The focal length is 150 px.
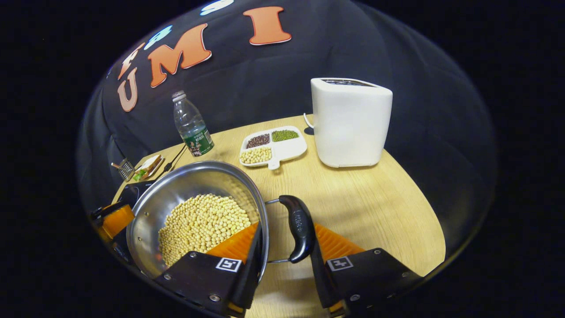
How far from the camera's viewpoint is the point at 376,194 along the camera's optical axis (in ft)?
0.591

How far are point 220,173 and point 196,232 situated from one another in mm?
115

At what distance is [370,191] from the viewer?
0.615ft

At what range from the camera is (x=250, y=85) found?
473 millimetres

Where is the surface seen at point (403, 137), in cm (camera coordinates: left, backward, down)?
(-54.6, -45.9, -12.9)

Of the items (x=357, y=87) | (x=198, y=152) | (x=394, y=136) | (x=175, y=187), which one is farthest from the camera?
(x=394, y=136)

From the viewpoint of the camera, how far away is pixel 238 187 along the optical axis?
7.38 inches

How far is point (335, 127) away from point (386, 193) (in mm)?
143

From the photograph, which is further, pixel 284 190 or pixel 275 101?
pixel 275 101

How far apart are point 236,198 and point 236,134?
0.337m

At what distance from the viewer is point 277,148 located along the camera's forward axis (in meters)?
0.308

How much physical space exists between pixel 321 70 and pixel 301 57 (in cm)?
9.9

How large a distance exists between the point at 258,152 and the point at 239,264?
0.867 ft

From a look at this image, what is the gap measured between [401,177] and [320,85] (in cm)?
22.6

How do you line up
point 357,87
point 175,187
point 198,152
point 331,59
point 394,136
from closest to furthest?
1. point 357,87
2. point 175,187
3. point 198,152
4. point 331,59
5. point 394,136

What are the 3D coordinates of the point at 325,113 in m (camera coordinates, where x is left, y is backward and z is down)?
(-0.060, -0.187, -0.081)

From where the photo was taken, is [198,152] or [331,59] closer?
[198,152]

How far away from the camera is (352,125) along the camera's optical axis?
7.05 inches

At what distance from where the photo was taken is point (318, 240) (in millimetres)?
98

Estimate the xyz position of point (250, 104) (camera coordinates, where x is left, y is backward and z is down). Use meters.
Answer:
(0.138, -0.528, -0.272)

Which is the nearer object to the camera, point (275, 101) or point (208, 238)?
point (208, 238)

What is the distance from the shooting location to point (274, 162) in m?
0.268

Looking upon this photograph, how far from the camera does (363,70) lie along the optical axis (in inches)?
15.66
